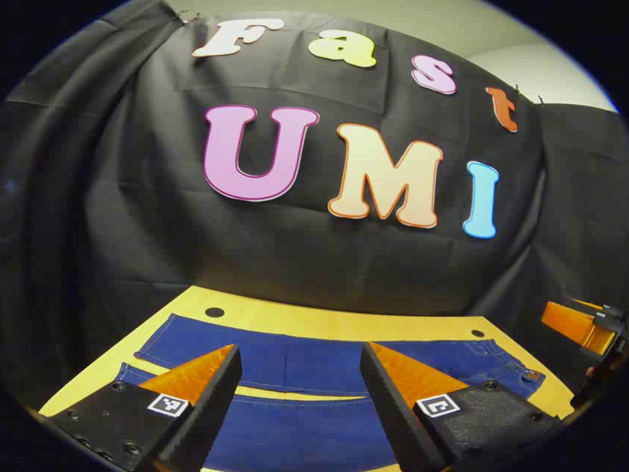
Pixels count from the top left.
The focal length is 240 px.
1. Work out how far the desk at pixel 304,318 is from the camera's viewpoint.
Its depth is about 0.636 m.
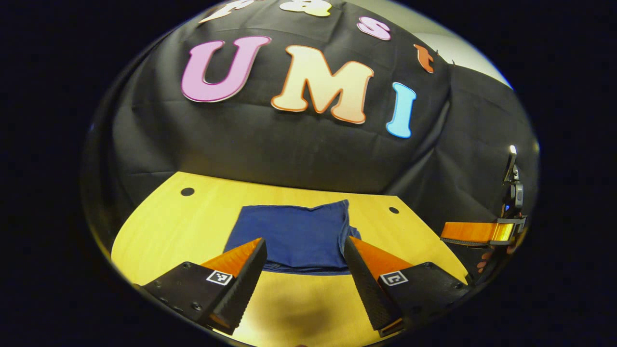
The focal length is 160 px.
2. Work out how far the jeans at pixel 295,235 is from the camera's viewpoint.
Its depth is about 0.373 m.
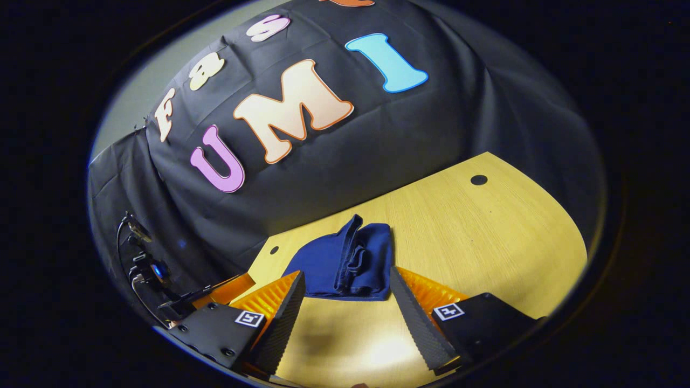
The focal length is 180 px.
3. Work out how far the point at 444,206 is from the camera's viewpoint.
Its depth is about 0.432 m.
